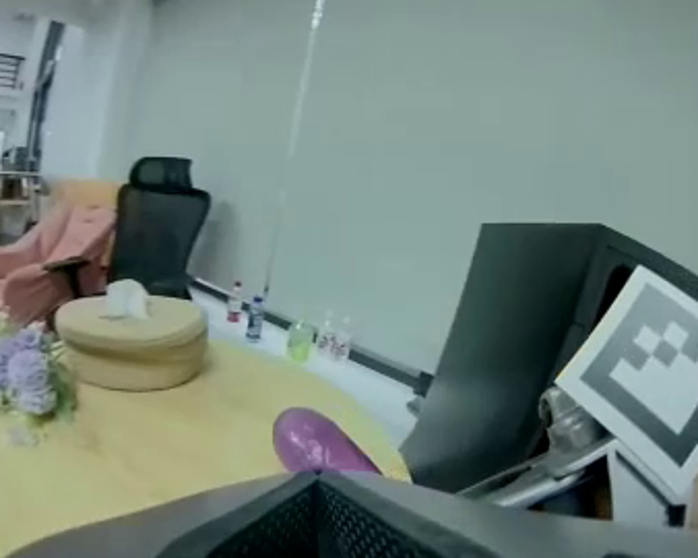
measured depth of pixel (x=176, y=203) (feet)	5
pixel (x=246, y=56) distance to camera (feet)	5
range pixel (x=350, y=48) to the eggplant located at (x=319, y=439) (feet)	5
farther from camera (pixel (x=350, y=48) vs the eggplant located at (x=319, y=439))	pixel (x=350, y=48)
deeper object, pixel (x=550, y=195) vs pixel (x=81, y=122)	pixel (x=81, y=122)
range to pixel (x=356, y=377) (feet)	4
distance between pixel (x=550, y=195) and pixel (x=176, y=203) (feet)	5
